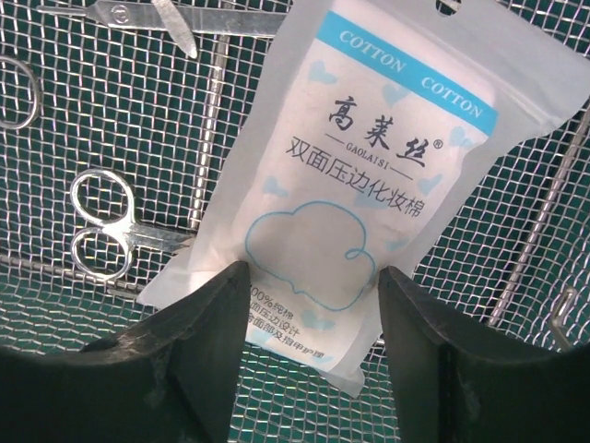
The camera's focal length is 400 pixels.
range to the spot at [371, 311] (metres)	0.140
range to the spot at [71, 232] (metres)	0.192
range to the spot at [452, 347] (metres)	0.068
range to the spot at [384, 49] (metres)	0.112
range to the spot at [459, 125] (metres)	0.114
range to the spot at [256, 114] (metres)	0.130
